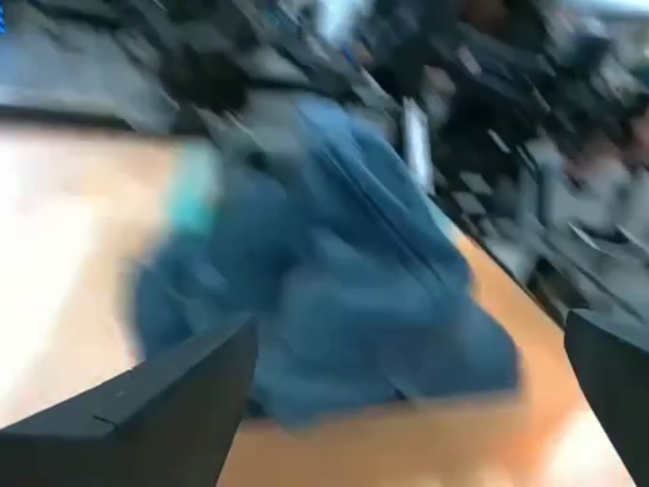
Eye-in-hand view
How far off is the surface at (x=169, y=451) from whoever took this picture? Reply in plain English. The camera is 72 millimeters from the surface at (x=169, y=451).
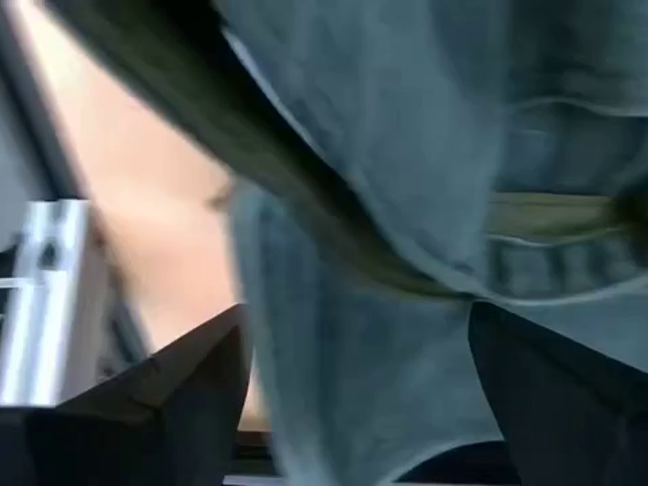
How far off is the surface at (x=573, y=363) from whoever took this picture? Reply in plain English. The camera is 71 millimeters from the surface at (x=573, y=363).
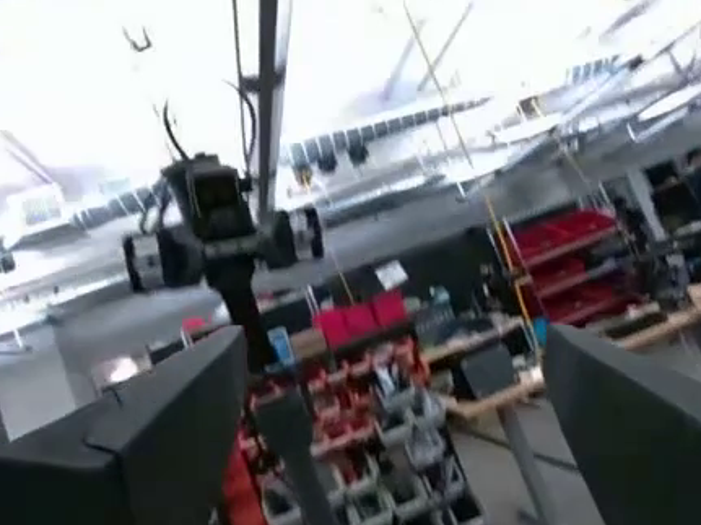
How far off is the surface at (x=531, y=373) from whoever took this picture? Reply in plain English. The camera is 2626 millimeters from the surface at (x=531, y=373).
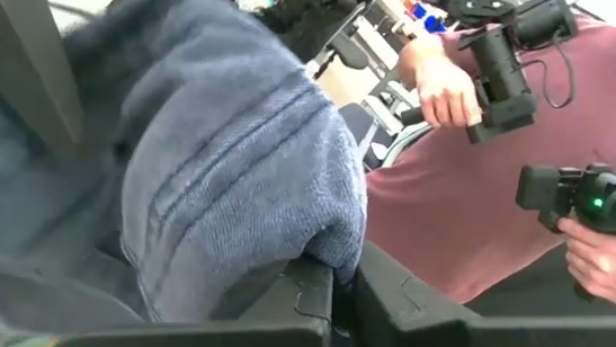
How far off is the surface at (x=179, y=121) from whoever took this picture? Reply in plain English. The camera is 100 millimeters from the surface at (x=179, y=121).
